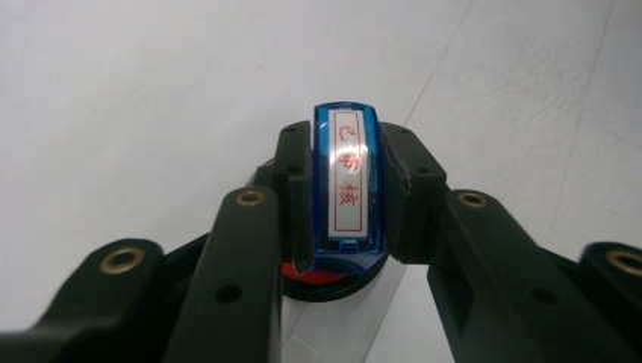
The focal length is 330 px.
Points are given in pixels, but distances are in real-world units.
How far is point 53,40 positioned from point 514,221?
0.759 feet

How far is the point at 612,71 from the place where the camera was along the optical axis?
0.718 feet

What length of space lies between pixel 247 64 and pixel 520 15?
7.64 inches

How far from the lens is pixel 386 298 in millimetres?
144

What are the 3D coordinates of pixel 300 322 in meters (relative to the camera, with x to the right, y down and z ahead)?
(-0.009, 0.059, 0.136)

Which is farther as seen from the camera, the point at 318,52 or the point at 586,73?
the point at 586,73

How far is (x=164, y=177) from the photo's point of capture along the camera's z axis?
0.505ft

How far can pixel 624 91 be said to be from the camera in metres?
0.213

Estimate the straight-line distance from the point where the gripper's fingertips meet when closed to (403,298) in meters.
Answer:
0.075

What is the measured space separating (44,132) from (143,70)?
0.181ft

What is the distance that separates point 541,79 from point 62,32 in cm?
28.5

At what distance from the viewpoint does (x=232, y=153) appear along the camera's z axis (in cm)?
16.3

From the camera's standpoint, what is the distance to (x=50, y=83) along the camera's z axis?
0.166 metres

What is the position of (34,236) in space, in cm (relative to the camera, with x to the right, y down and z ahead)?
(-12.1, 2.3, 13.7)

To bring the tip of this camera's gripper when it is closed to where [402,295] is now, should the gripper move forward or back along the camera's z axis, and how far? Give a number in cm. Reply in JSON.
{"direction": "forward", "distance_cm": 3.8}

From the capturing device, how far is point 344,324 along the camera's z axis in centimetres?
13.8

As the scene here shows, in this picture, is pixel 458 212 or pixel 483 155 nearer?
pixel 458 212

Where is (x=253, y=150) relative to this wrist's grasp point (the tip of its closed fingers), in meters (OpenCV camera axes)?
(-0.038, -0.011, 0.057)

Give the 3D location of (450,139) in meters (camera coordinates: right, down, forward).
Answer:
(0.072, -0.023, 0.181)

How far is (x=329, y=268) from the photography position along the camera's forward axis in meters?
0.117

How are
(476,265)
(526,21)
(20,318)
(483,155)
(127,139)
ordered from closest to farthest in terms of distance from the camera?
1. (476,265)
2. (20,318)
3. (127,139)
4. (483,155)
5. (526,21)

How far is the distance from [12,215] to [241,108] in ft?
0.361

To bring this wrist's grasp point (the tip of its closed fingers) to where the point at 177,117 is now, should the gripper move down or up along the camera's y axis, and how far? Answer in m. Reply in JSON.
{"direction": "up", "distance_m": 0.028}

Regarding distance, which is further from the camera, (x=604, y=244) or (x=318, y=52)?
(x=318, y=52)

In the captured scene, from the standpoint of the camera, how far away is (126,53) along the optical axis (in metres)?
0.179

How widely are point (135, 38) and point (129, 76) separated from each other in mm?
27

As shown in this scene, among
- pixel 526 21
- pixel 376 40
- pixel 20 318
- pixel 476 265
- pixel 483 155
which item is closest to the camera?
pixel 476 265
